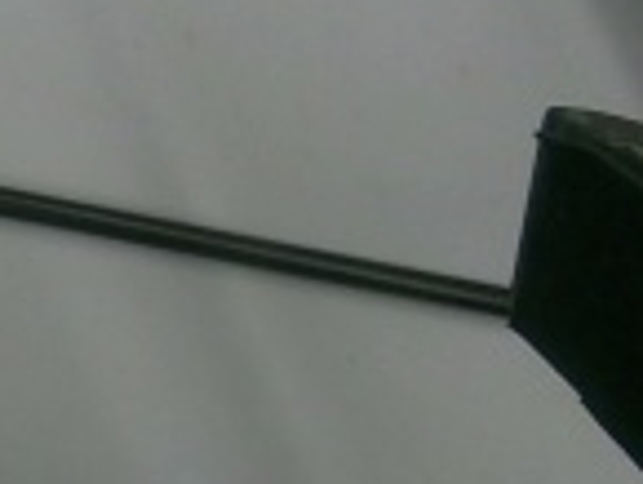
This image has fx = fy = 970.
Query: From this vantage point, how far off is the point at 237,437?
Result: about 0.184 m
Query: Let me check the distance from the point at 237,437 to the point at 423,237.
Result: about 0.052 m
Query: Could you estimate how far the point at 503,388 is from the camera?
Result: about 0.196 m
